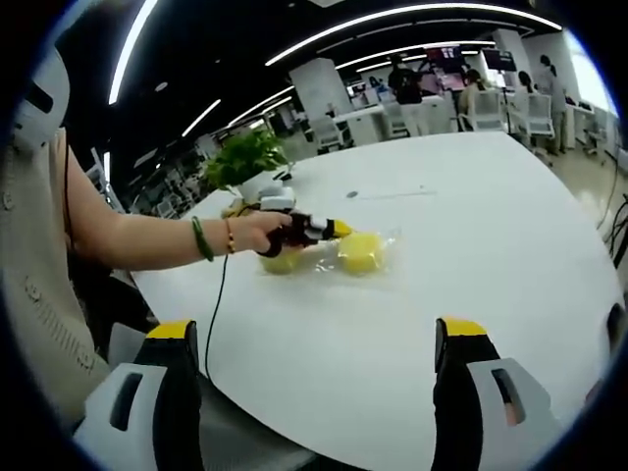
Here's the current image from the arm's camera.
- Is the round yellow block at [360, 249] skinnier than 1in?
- no
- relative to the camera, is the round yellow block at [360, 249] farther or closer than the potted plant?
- closer
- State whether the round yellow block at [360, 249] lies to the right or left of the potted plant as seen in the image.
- right
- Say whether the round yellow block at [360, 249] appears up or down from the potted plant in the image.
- down
